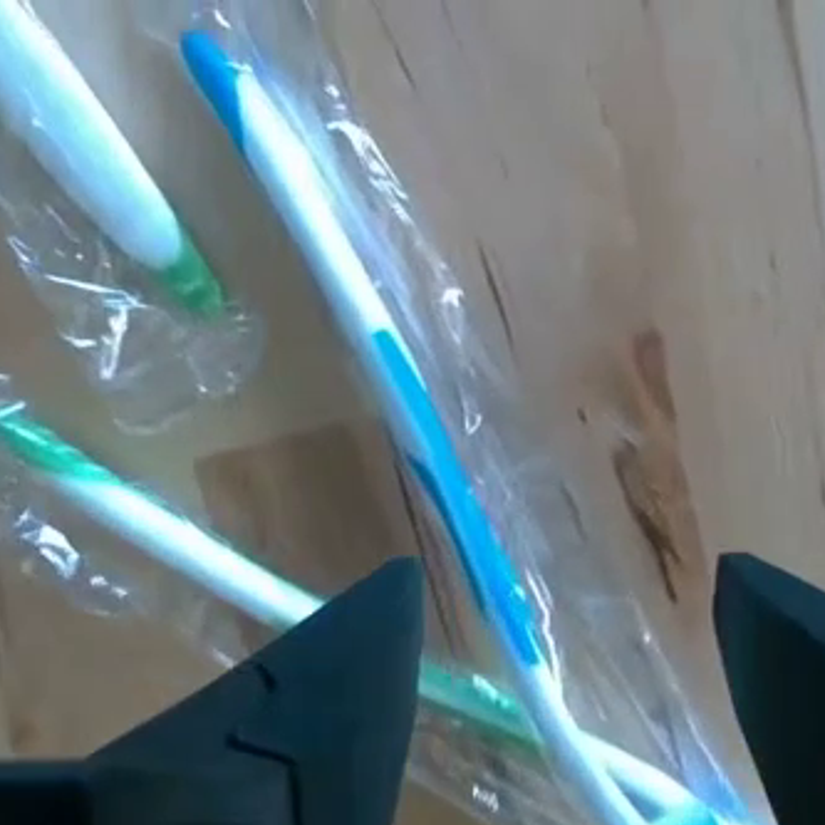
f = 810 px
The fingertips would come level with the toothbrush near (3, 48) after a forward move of 4.8 centimeters.
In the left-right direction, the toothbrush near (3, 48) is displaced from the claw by 9.3 centimeters to the left.
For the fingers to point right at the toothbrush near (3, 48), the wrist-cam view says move up.
